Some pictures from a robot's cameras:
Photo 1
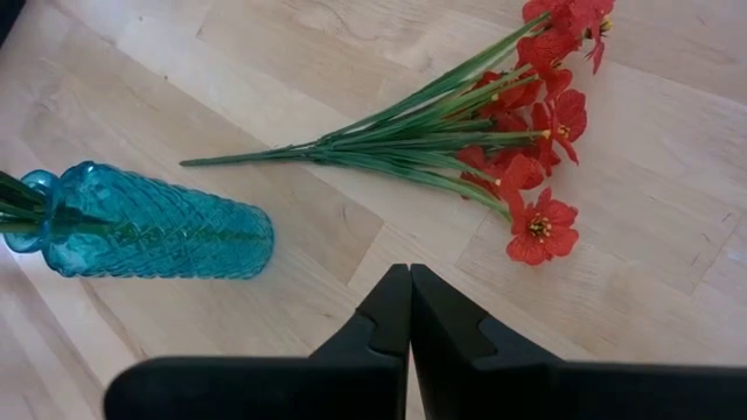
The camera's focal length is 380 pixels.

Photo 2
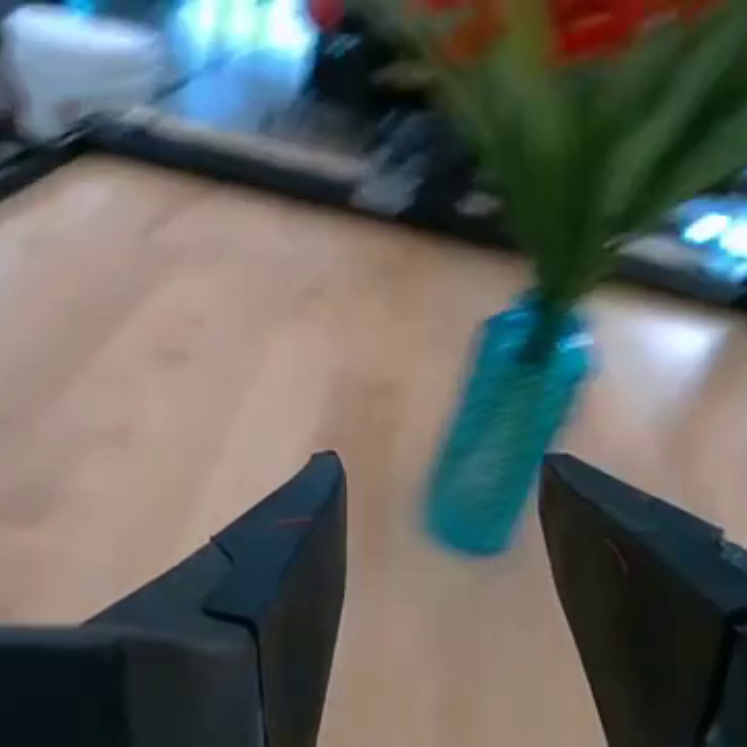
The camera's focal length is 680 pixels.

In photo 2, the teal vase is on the right.
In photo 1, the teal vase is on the left.
